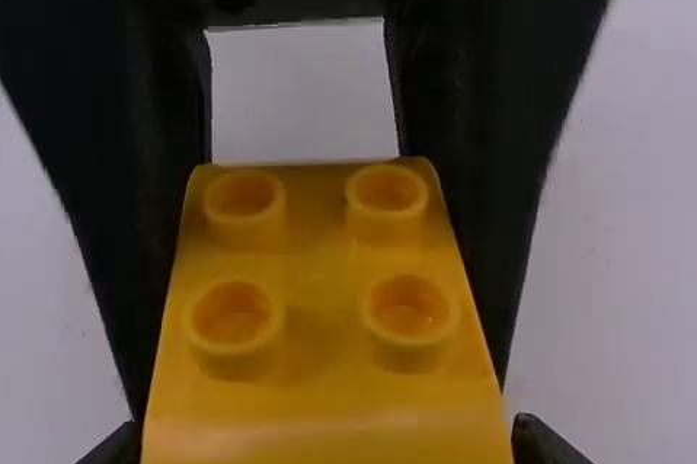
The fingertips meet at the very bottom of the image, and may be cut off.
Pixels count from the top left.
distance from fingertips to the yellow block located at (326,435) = 4.8cm
